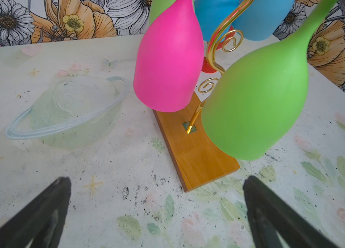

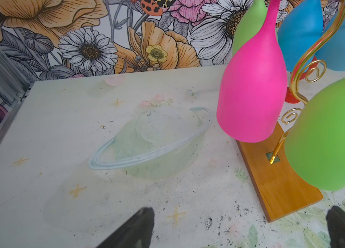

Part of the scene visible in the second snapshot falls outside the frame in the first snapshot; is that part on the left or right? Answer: left
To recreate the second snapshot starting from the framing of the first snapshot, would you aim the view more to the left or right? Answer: left
